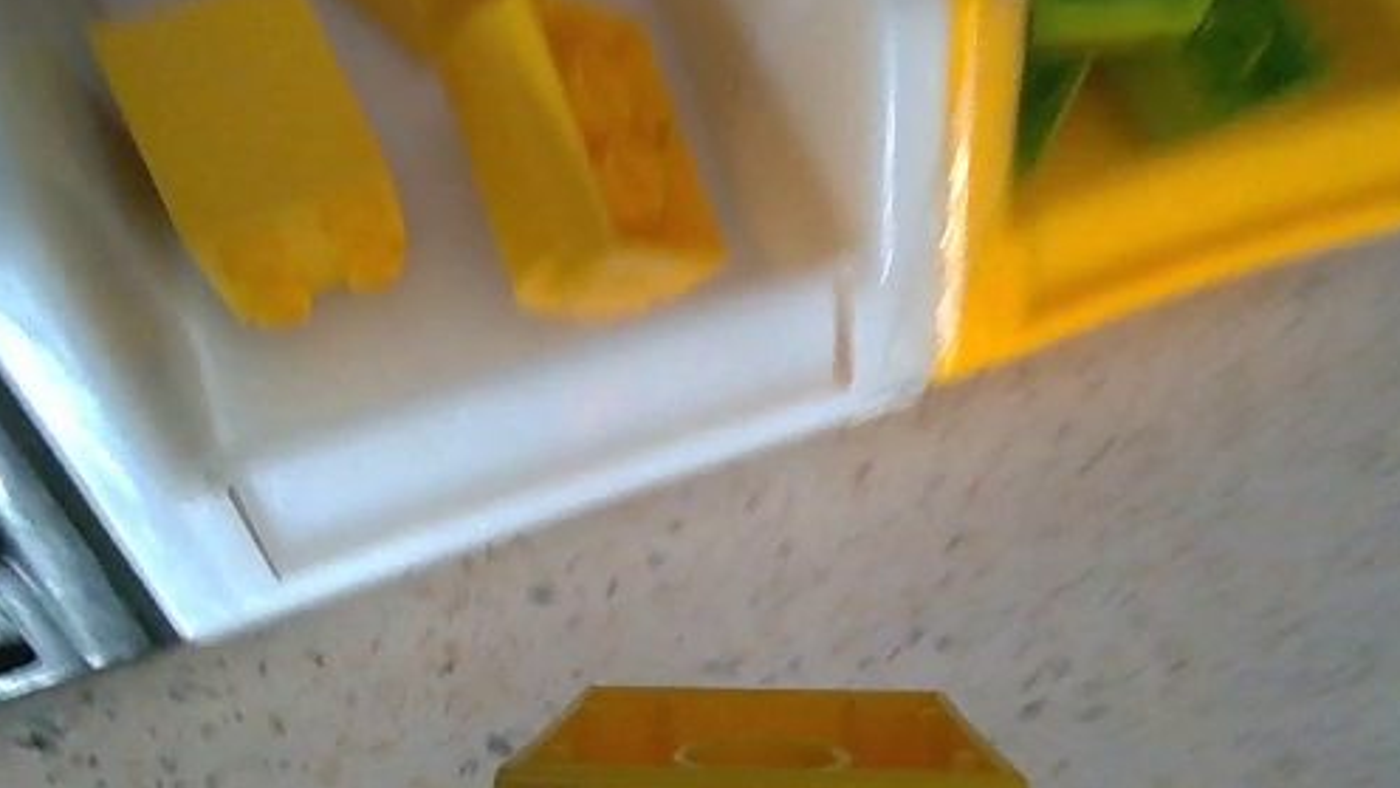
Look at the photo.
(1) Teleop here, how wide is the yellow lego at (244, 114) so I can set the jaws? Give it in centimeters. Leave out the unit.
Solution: 3
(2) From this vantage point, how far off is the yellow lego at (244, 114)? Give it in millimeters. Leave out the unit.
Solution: 163
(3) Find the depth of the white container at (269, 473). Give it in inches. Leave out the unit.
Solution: 6
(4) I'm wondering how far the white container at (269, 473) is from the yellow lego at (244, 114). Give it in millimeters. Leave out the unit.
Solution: 58
